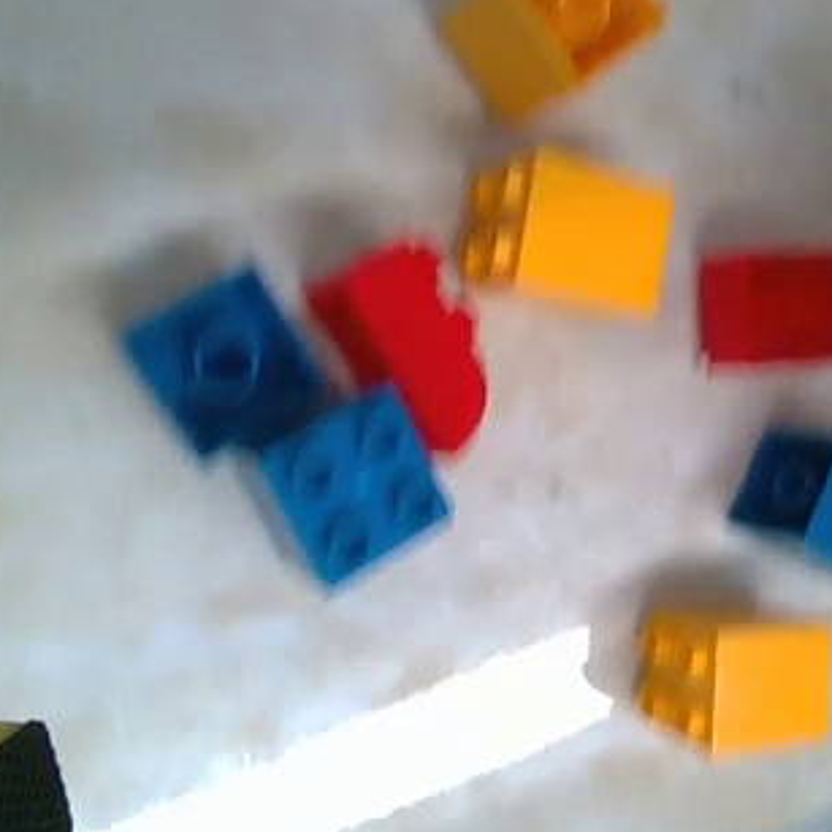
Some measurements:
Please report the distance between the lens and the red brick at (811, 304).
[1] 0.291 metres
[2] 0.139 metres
1

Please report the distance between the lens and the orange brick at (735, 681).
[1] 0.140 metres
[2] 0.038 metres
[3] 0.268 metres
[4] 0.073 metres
3

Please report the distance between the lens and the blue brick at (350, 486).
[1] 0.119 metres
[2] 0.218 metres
2

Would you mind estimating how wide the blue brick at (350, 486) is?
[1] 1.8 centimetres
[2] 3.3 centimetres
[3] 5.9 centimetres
2

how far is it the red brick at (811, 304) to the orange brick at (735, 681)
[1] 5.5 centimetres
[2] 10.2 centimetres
2

